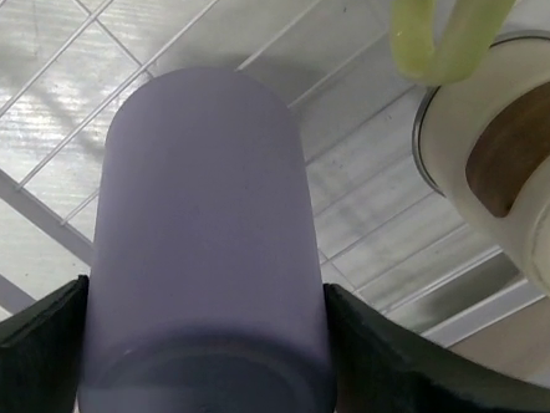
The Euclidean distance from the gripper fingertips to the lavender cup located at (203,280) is 4.3 cm.
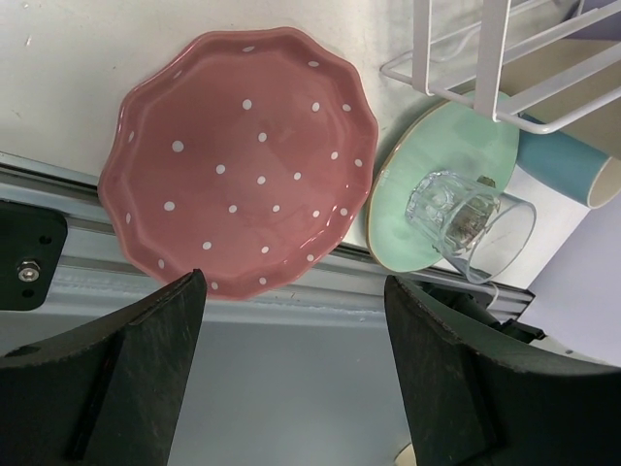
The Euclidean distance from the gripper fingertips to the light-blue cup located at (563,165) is 34.2 cm.
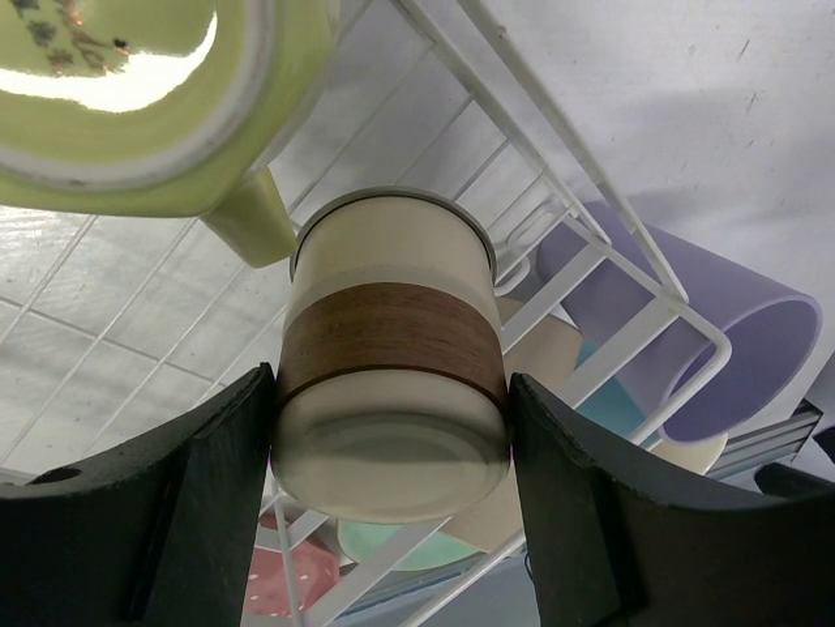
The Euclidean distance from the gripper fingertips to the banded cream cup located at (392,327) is 3.2 cm.
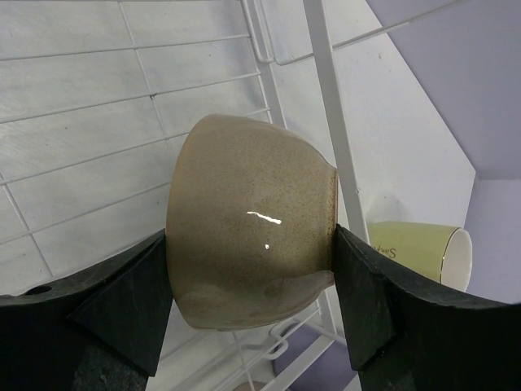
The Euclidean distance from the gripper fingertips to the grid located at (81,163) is 13.3 cm.
